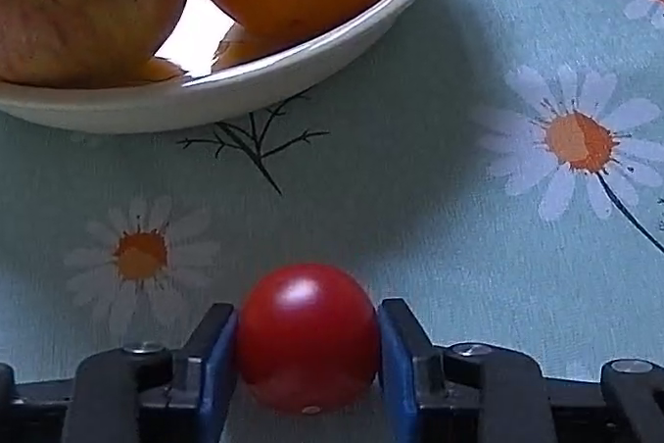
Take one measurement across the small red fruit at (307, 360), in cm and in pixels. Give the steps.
True size ≈ 3.0 cm
Opposite edges: (300, 264), (312, 413)
Apparent size = √((312 − 300)² + (413 − 264)²) = 149 px
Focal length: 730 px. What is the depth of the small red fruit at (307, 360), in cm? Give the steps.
Distance from the camera = focal length × true size ÷ apparent size = 730 × 3.0 ÷ 149 = 14.7 cm
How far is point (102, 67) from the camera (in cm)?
18.0
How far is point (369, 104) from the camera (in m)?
0.22
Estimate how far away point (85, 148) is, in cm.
21.4
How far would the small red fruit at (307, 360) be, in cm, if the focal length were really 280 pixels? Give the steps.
Distance from the camera = focal length × true size ÷ apparent size = 280 × 3.0 ÷ 149 = 5.6 cm
